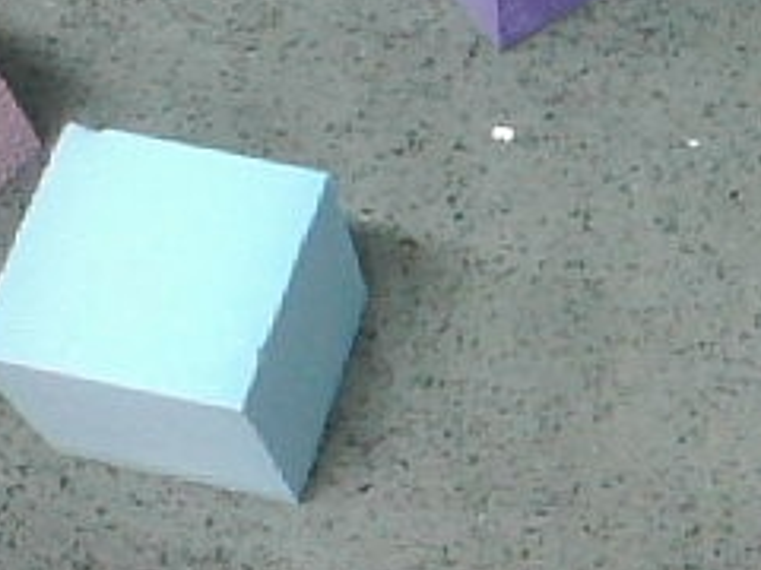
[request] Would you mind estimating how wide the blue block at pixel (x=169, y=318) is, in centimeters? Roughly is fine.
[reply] 8 cm, roughly.
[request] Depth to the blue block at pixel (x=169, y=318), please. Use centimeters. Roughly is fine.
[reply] About 33 cm.
